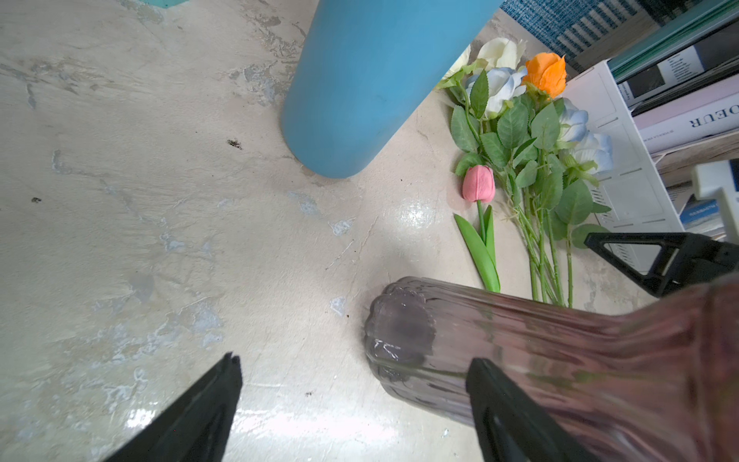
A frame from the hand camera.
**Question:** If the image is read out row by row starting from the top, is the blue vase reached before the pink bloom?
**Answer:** yes

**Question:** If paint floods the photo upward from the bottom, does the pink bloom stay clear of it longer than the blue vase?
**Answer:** no

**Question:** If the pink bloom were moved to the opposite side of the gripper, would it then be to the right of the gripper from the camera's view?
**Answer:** no

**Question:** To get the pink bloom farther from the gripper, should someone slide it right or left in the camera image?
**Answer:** right

